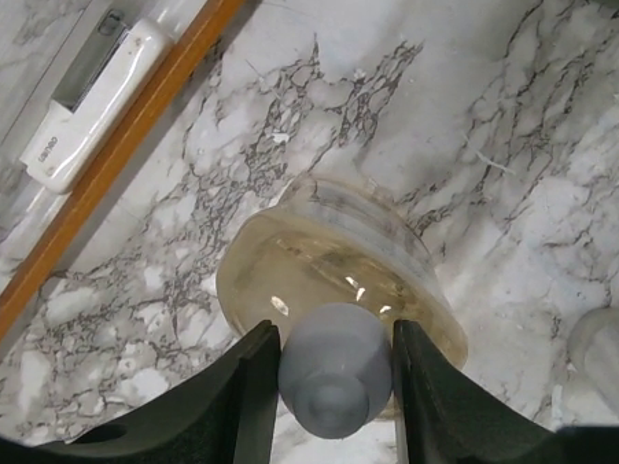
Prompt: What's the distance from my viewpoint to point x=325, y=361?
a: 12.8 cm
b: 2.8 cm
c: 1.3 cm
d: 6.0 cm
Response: a

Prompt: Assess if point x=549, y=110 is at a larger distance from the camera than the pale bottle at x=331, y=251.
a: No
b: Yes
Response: b

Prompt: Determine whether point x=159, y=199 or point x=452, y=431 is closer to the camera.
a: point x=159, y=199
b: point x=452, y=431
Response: b

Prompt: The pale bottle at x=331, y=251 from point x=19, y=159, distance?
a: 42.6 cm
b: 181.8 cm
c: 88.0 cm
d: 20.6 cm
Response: d

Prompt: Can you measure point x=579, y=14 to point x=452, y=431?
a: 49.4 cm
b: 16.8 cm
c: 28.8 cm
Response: c

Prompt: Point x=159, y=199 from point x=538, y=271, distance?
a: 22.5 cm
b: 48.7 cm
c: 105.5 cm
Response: a

